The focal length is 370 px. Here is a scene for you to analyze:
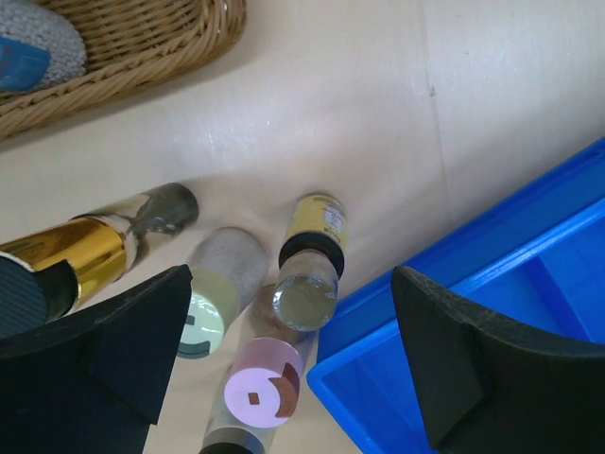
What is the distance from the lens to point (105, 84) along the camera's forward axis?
22.6 cm

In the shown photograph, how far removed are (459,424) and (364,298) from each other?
21.4cm

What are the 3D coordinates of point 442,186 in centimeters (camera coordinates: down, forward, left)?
(-3.6, 28.8, -10.7)

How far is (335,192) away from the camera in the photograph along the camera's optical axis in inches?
11.66

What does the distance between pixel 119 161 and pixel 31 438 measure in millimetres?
276

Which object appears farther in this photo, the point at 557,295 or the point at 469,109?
the point at 557,295

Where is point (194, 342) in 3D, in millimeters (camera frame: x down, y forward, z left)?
(67, 223, 67)

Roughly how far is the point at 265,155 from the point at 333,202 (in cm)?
6.8

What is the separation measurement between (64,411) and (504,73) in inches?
12.04

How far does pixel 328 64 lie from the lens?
0.883ft

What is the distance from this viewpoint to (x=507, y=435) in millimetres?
71

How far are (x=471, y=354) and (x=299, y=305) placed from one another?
89 millimetres

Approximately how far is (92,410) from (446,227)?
27.2cm

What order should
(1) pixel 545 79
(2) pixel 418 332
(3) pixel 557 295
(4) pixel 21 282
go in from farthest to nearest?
(3) pixel 557 295
(1) pixel 545 79
(4) pixel 21 282
(2) pixel 418 332

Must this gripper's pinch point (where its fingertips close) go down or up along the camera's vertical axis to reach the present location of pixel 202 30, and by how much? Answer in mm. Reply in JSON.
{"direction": "up", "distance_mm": 133}

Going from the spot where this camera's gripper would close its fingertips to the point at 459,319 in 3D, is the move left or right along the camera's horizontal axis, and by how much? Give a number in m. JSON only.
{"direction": "right", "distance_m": 0.043}

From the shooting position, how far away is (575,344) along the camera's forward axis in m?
0.070

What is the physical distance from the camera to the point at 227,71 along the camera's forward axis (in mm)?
277

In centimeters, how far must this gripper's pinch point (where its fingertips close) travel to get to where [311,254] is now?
3.1

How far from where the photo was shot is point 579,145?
27.0cm

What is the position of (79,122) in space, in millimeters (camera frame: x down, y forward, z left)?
(-89, 298, 183)

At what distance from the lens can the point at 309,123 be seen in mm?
283

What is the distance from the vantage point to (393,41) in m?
0.261

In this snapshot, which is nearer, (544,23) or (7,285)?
(7,285)

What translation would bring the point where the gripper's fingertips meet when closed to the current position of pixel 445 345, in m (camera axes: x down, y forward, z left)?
(0.013, -0.053, -0.043)

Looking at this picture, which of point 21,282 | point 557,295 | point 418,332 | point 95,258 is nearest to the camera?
point 418,332

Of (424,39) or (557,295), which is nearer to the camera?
(424,39)
